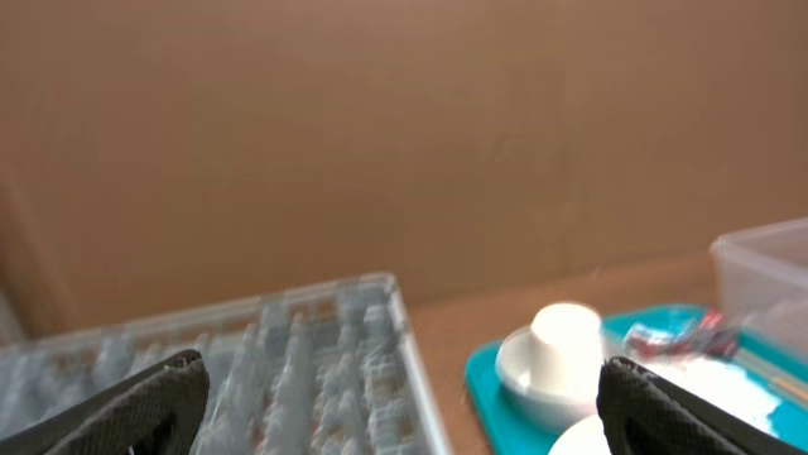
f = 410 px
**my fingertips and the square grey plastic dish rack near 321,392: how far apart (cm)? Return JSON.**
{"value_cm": 40.2}

